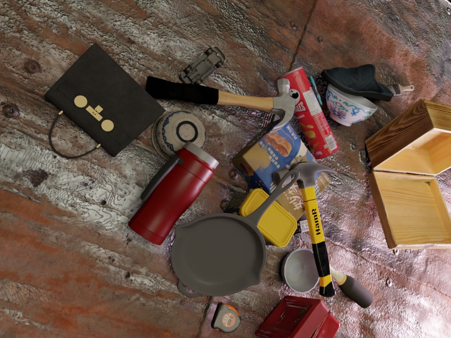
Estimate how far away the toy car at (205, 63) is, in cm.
97.0
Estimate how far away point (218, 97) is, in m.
0.93
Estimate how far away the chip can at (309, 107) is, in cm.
110.2
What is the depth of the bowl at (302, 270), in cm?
104.1
